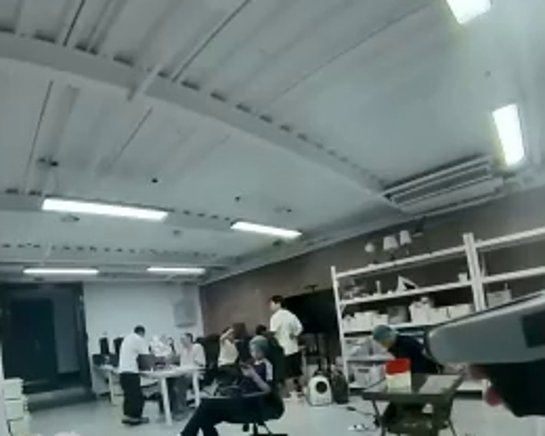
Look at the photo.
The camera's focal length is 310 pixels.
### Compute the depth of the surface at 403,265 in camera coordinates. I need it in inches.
Its depth is about 170.6 in.

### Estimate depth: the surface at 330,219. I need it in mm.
The camera is 5375 mm from the surface at 330,219.

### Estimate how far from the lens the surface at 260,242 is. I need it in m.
It's roughly 5.331 m from the lens.

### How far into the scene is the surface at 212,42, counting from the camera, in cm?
Maybe 193.1 cm.

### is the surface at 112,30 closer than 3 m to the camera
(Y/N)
Y

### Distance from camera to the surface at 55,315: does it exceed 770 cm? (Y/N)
N

